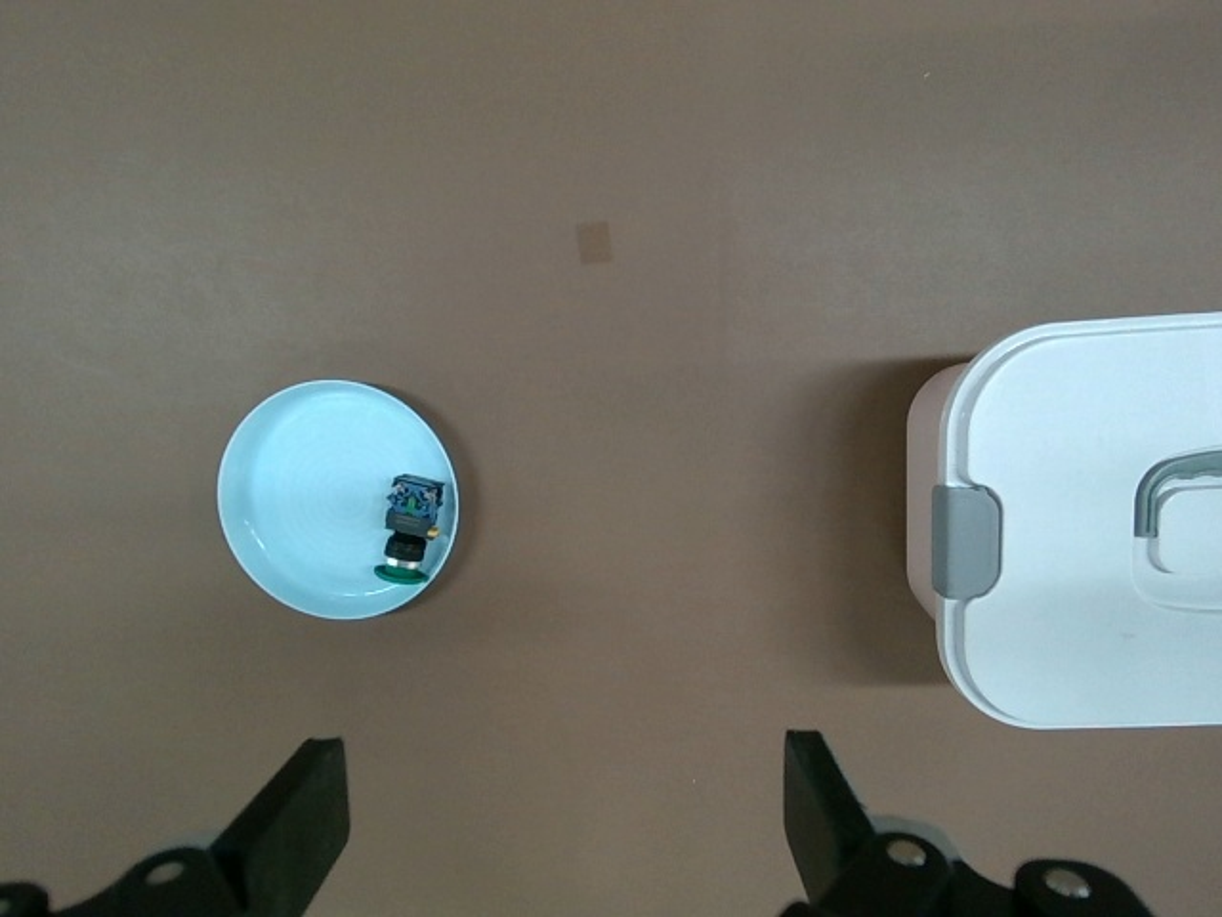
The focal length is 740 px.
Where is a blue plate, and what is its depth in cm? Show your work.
Position in the image: (312, 463)
Edge pixels: (218, 499), (457, 499)
Size in pixels = 457 − 218 = 239 px
Real size ≈ 18.2 cm
Depth = focal length × real size ÷ size in pixels = 740 × 18.2 ÷ 239 = 56.4 cm
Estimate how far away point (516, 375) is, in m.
0.56
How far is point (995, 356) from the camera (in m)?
0.41
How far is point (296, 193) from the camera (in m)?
0.55
